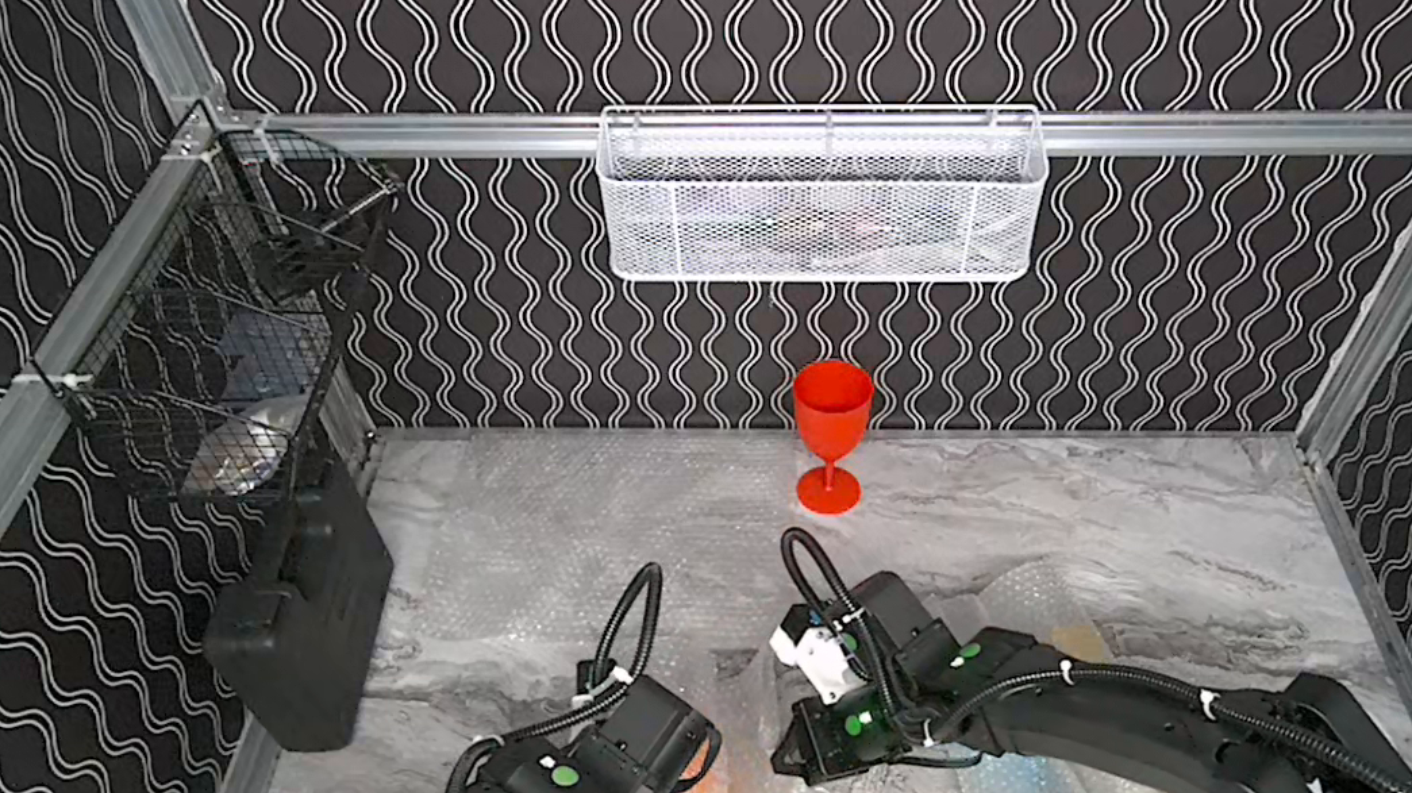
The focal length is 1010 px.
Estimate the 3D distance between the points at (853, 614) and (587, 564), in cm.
45.3
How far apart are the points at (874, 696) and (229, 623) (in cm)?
53.5
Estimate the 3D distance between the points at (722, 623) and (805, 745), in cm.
29.0
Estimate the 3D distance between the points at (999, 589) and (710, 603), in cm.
30.0
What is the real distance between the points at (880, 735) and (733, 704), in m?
0.233
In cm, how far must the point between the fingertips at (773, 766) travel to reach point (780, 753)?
2.4
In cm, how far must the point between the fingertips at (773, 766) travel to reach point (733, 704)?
10.8
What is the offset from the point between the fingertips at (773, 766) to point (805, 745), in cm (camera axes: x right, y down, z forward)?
2.6, -3.9, -10.2
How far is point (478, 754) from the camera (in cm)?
61.5
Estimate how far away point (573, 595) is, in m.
1.076
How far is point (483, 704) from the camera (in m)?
1.003
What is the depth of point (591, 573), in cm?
109.2
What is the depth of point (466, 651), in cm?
104.9
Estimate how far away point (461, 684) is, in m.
1.016
